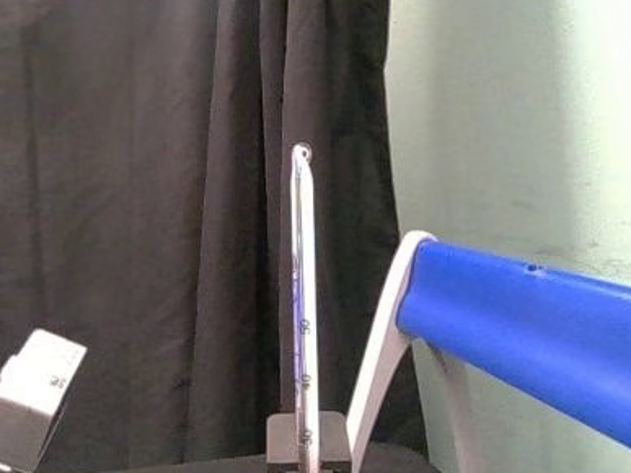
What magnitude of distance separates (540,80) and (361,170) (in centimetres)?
29.2

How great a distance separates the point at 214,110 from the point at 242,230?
20.0 cm

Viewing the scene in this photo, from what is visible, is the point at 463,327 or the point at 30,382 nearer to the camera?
the point at 30,382

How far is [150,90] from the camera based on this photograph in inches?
44.58

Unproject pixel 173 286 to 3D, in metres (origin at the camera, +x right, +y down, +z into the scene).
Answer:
(-0.251, 0.087, 1.126)

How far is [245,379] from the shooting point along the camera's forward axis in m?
1.037

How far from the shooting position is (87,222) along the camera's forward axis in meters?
1.156

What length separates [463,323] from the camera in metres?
0.425

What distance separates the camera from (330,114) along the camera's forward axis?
94.1 centimetres

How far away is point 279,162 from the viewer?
973 mm

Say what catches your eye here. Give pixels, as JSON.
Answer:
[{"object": "rod", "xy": [300, 287]}]

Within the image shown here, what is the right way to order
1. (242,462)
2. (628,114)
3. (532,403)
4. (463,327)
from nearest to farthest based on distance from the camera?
(463,327) < (242,462) < (628,114) < (532,403)

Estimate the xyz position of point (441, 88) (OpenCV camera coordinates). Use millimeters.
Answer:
(227, -269, 1175)

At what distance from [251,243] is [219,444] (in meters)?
0.325

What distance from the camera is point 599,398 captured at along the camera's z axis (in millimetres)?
314

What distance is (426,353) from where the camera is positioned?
1178mm

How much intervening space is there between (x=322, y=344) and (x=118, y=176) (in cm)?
50.3

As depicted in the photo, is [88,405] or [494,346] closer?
[494,346]
